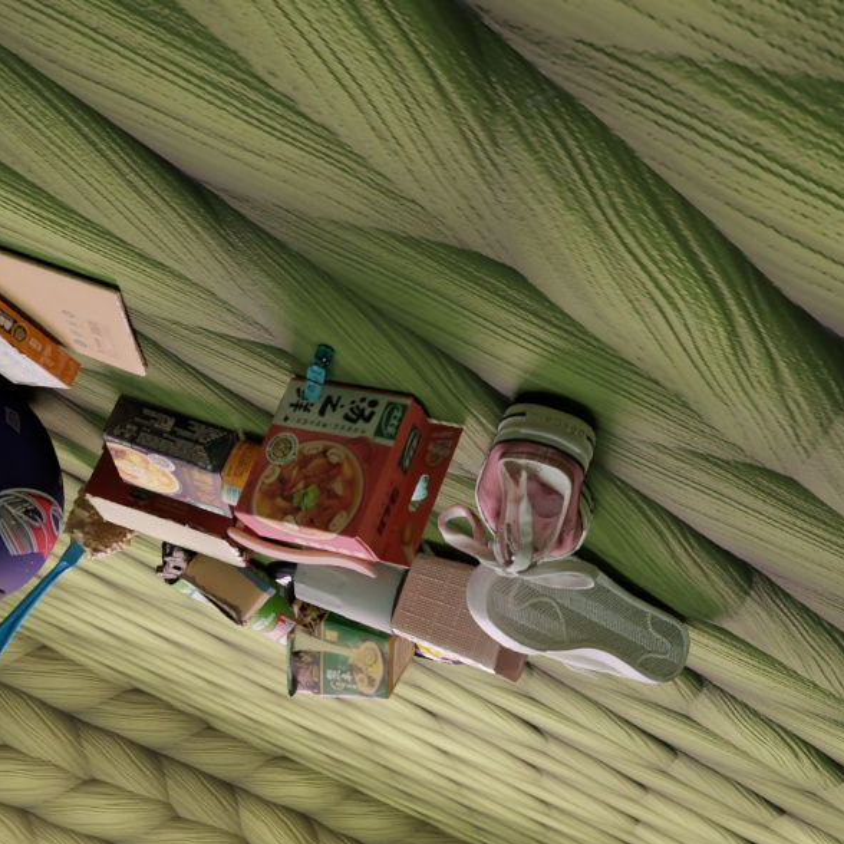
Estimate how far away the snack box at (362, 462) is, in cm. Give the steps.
Edges: (262, 440), (434, 502)
Physical size across the line of sight ≈ 12.9 cm
Size in the image = sqrt((434 - 262)^2 + (502 - 440)^2) = 183 px
Focal length ≈ 1320 px
Distance from the camera = focal length * physical size / size in the image = 1320 * 12.9 / 183 = 93.0 cm
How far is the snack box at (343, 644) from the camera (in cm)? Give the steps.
Edges: (287, 650), (414, 650)
Physical size across the line of sight ≈ 12.8 cm
Size in the image = 414 - 287 = 127 px
Distance from the camera = focal length * physical size / size in the image = 1320 * 12.8 / 127 = 133.0 cm
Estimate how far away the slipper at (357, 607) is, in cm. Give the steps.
Edges: (275, 573), (460, 658)
Physical size across the line of sight ≈ 22.7 cm
Size in the image = sqrt((460 - 275)^2 + (658 - 573)^2) = 204 px
Distance from the camera = focal length * physical size / size in the image = 1320 * 22.7 / 204 = 146.9 cm
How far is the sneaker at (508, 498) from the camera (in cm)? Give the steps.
Edges: (580, 418), (488, 566)
Physical size across the line of sight ≈ 12.2 cm
Size in the image = sqrt((580 - 488)^2 + (566 - 418)^2) = 174 px
Distance from the camera = focal length * physical size / size in the image = 1320 * 12.2 / 174 = 92.6 cm
